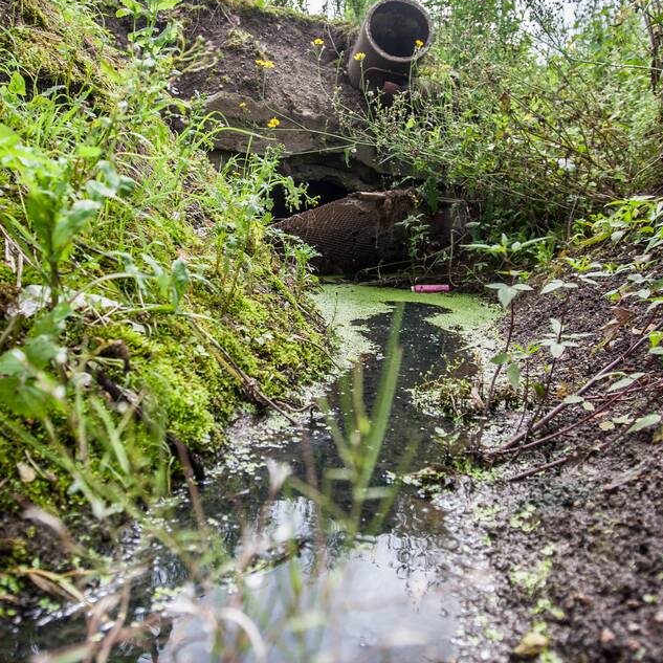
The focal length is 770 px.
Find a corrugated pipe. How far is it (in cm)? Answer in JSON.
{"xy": [390, 46], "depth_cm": 279.6}
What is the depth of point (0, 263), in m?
1.125
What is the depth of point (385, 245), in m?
2.451
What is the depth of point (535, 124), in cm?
210.1
